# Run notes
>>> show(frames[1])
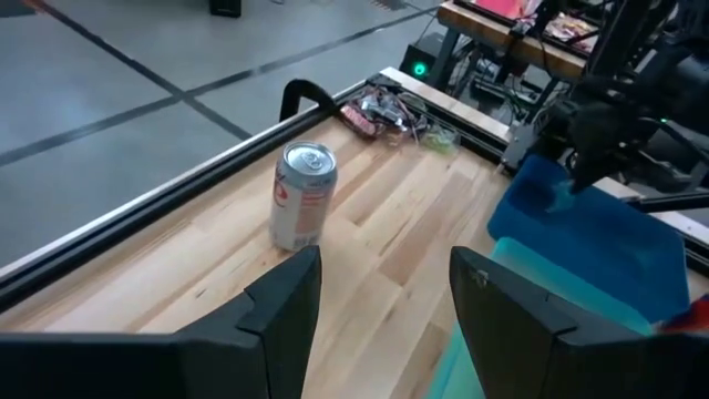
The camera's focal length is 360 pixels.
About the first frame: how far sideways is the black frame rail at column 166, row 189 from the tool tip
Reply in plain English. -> Close to 0.242 metres to the left.
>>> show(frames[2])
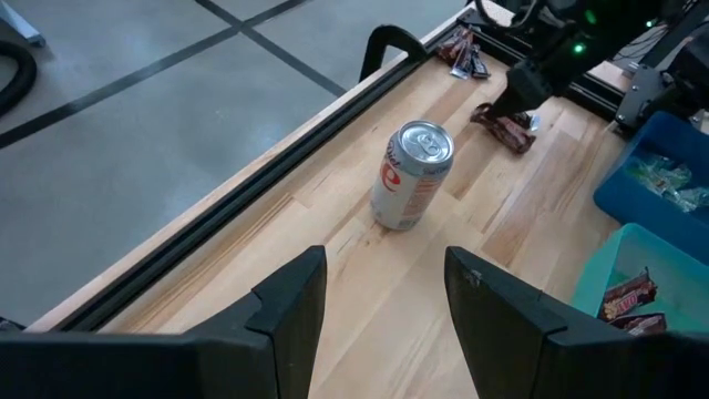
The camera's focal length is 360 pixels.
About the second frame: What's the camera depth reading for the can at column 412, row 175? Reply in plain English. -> Depth: 0.337 metres.
